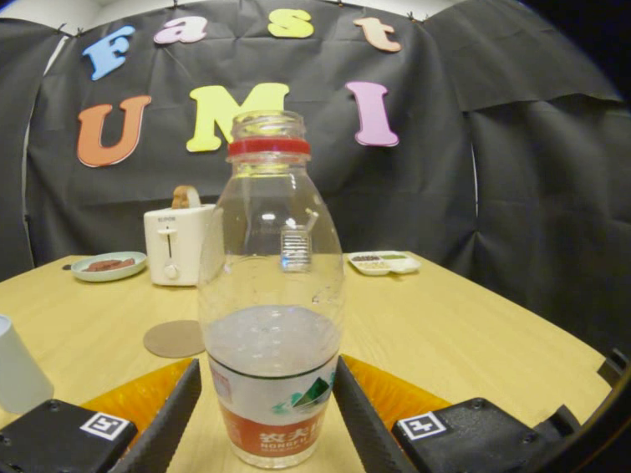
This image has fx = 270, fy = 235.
**Is the spot at pixel (83, 199) nearer to the camera than the spot at pixel (205, 285), or the other way round?**
The spot at pixel (205, 285)

**Distance, the round brown coaster at (175, 337) to the white toaster at (175, 245)?**
22.3 cm

**camera to the white toaster at (175, 245) distance pls**
45.3 cm

**Check if the round brown coaster at (175, 337) is closer to camera than the small white tray at (384, 262). Yes or no?**
Yes

**Work out how far the wooden table at (475, 337) is from the small white tray at (384, 262).**
32.7 cm

**depth check: the spot at pixel (273, 423) beyond the wooden table at (475, 337)? Yes or no?**
No

**Work out whether the spot at pixel (379, 302) or the spot at pixel (479, 353) is the more distant one.**
The spot at pixel (379, 302)

